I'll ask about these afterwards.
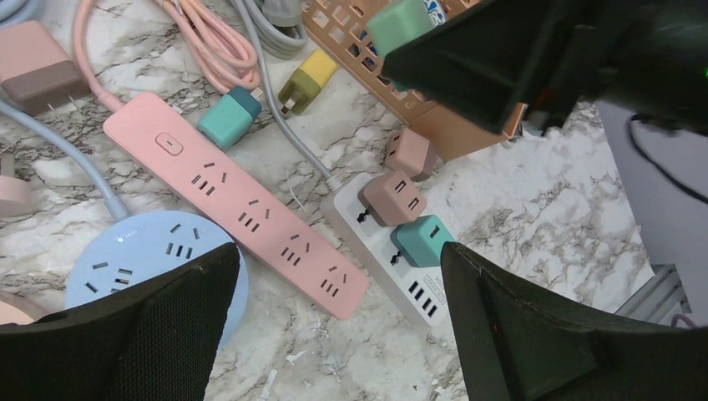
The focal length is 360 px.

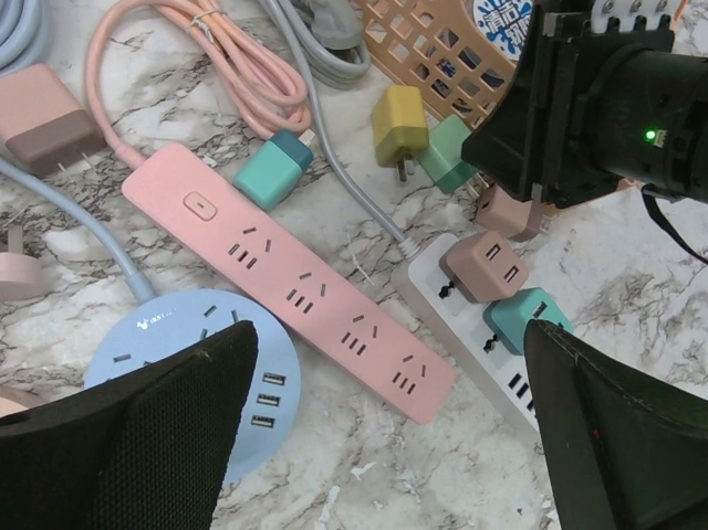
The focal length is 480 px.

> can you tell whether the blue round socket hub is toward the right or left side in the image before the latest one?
Left
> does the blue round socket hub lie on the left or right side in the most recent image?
Left
